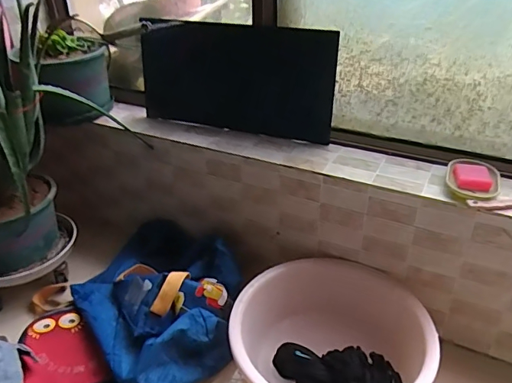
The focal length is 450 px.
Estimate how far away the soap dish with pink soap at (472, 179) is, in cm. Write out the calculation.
Endpoints: (445, 179), (500, 179)
True span ≈ 10.8 cm
Span in pixels = 500 - 445 = 55 px
Distance = focal length × true span / span in pixels = 450 × 10.8 / 55 = 88.4 cm
